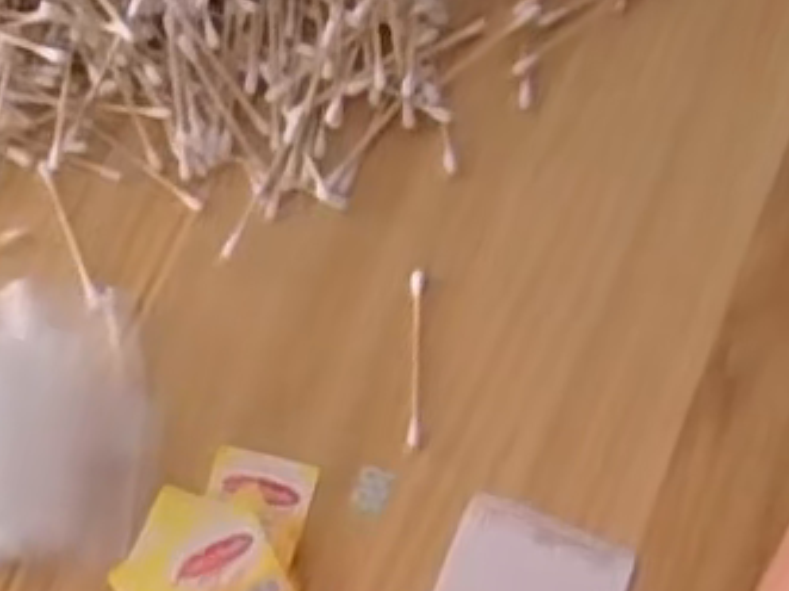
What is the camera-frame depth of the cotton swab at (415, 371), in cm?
51.9
